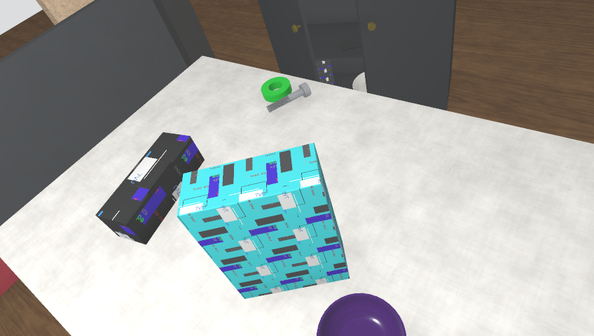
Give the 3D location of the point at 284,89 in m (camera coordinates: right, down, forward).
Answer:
(-0.027, -0.173, 0.841)

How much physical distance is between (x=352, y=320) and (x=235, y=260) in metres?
0.172

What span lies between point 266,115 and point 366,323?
48.1 centimetres

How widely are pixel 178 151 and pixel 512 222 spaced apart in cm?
55.7

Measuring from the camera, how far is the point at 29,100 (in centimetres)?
87.4

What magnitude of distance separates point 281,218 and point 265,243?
5.2cm

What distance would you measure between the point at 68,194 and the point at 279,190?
2.044ft

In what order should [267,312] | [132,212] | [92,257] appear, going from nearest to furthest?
[267,312] → [132,212] → [92,257]

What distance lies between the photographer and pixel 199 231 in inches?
16.69

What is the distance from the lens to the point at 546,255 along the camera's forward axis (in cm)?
49.9

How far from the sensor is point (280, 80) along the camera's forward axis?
865 millimetres

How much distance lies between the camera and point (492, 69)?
74.47 inches

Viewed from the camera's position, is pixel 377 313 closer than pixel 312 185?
No

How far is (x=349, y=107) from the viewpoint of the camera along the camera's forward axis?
0.780 meters

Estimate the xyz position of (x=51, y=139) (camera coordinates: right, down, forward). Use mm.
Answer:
(-600, -69, 938)

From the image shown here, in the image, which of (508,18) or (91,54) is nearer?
(91,54)

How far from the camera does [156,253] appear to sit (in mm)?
650

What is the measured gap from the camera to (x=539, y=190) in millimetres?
561

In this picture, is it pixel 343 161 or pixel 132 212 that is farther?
pixel 343 161

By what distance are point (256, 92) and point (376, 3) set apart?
607 mm

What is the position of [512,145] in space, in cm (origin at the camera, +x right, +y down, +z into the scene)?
(35.0, -3.6, 62.4)

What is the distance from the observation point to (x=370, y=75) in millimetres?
1418

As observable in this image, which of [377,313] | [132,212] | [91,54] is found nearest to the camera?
[377,313]
